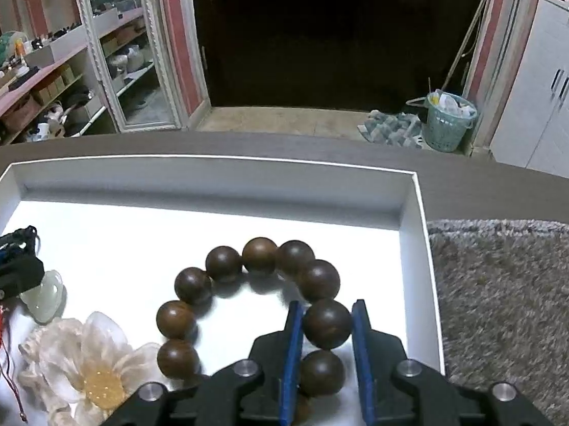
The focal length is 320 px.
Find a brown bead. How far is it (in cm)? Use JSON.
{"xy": [261, 249], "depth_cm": 14.9}
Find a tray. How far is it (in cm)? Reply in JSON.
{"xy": [119, 224], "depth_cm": 17.8}
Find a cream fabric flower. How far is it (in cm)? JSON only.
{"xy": [82, 369], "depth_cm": 9.5}
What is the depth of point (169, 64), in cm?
120.6
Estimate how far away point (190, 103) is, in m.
1.49
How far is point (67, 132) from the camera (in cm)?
111.7
